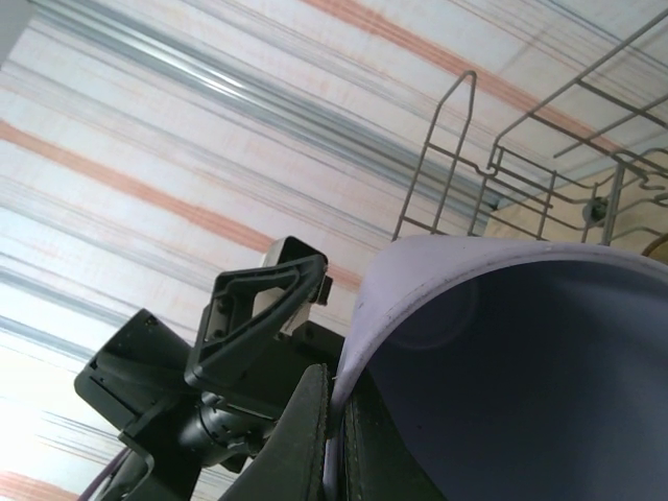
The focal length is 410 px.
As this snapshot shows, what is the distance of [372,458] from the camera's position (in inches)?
2.29

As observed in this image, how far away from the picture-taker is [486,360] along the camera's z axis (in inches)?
6.60

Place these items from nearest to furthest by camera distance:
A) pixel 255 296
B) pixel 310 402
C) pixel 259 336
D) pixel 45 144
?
pixel 310 402
pixel 259 336
pixel 255 296
pixel 45 144

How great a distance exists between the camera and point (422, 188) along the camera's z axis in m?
0.83

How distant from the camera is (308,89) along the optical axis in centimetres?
72.7

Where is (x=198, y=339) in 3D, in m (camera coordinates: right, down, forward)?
(-0.071, 0.049, 0.218)

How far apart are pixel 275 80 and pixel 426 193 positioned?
0.36m

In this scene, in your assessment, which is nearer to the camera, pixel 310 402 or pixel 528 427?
pixel 310 402

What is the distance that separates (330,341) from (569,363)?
167mm

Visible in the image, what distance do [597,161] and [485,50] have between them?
0.24 metres

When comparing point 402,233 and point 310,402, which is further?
point 402,233

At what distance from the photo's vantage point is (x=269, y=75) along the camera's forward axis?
28.85 inches

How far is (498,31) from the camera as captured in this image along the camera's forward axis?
452mm

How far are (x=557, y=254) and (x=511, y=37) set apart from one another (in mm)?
470

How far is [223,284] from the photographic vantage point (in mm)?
243

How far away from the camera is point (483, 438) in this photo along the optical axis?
141 millimetres

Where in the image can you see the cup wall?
[418, 282]

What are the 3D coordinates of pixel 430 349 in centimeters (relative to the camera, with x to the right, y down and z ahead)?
(4.6, 4.7, 19.1)
